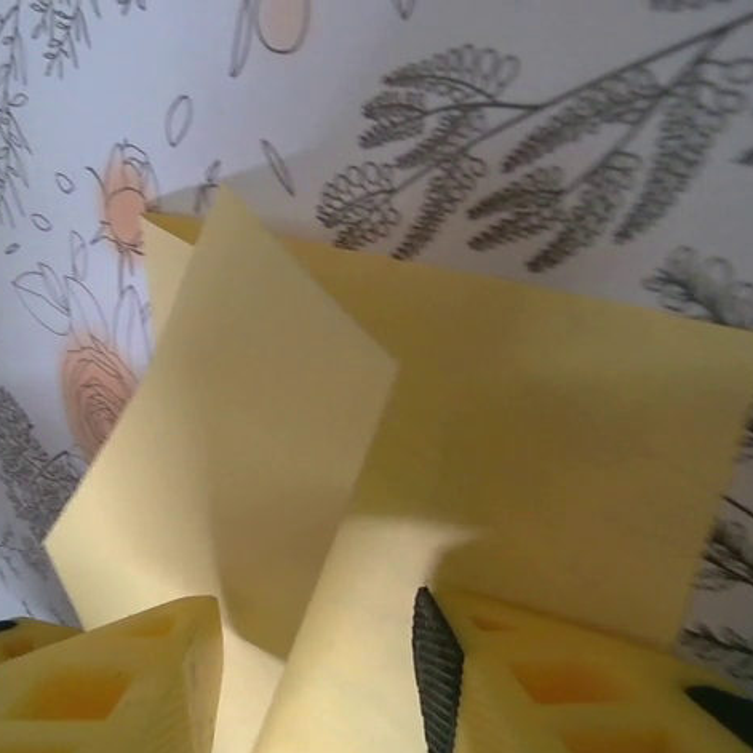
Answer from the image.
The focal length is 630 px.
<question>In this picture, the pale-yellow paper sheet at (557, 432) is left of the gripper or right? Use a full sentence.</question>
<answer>Relative to the end effector, the pale-yellow paper sheet at (557, 432) falls on the right.</answer>
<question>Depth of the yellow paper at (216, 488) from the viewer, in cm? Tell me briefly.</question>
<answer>The yellow paper at (216, 488) sits 11.2 cm from the camera.</answer>
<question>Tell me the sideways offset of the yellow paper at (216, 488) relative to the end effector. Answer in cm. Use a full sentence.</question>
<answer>For the fingers to line up with the yellow paper at (216, 488), the hand should shift 1.9 cm left.</answer>
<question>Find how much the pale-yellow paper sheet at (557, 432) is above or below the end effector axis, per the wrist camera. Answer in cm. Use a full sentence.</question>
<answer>On the wrist cam picture, the pale-yellow paper sheet at (557, 432) is away from where the fingers aim, vertically, by 3.6 cm up.</answer>
